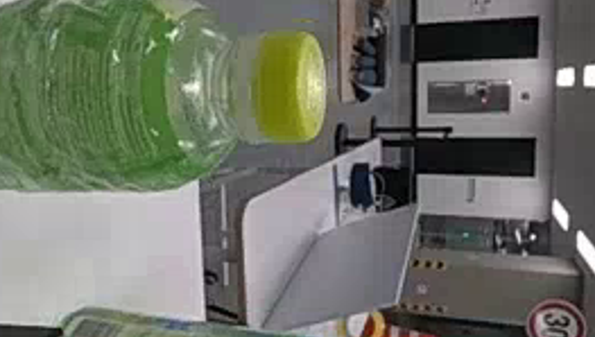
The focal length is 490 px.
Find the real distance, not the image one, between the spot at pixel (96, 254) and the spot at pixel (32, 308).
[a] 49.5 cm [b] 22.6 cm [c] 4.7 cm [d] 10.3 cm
c
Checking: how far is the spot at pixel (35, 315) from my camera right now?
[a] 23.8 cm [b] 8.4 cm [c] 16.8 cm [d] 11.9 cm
a
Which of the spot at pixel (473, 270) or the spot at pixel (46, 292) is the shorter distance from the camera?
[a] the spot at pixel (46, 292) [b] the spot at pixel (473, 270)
a
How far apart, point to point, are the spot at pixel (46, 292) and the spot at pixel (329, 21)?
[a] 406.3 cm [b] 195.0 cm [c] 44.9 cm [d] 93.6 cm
a
